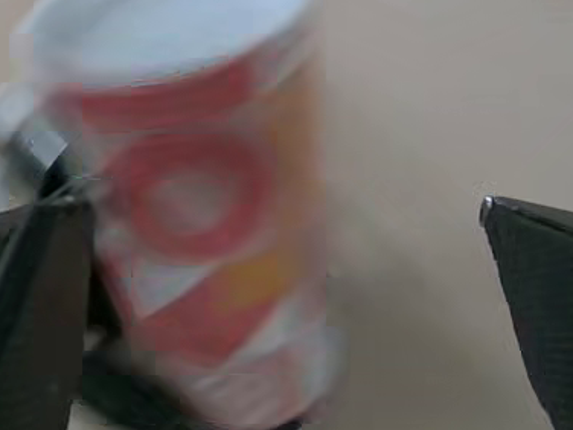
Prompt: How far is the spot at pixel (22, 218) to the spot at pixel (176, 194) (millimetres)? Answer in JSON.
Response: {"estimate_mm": 48}

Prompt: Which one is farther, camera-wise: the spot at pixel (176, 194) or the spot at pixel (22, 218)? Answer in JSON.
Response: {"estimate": "spot at pixel (176, 194)"}

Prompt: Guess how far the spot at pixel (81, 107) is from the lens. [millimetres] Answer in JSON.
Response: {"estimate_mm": 108}

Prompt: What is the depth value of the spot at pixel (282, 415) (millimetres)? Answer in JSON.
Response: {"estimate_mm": 189}

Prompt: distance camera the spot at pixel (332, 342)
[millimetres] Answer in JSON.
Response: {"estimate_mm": 225}

